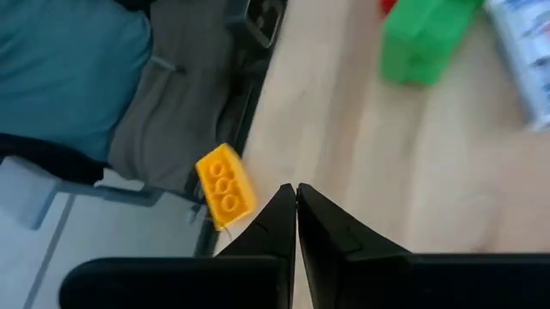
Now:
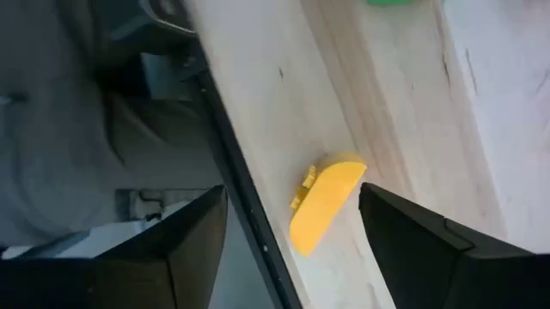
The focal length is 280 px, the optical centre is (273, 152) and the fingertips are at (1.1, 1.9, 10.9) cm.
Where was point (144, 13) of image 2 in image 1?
[243, 14]
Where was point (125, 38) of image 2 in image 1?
[231, 25]
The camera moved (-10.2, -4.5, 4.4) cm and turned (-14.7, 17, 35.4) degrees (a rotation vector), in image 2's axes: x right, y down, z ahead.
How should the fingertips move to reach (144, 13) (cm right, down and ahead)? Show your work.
Same point in image 1: (243, 14)
Lens distortion: small
Corrected for the turn = (243, 14) rotated by (14.7, -17, -35.4) degrees = (14, -24)
Shift in x = 14 − 144 = -130 px
Pixels from centre = 14 − 273 = -259 px
Depth = (focal length × move right − pixels from centre × move ahead) / shift = (280 × (-10.2) − (-259) × 4.4) / (-130) = (-2856 − (-1139.6)) / (-130) = -1716.4 / (-130) = 13.2 cm
Right of the camera = (x − centre x) × depth / focal length = (144 − 273) × 13.2 / 280 = -6.1 cm
Down from the camera = (y − centre y) × depth / focal length = (13 − 152) × 13.2 / 280 = -6.6 cm
Offset = (right, down, depth) − fingertips = (-6.1, -6.6, 13.2) − (1.1, 1.9, 10.9) = (-7.2, -8.5, 2.3) cm
Would closing now pinch that exact spot? no
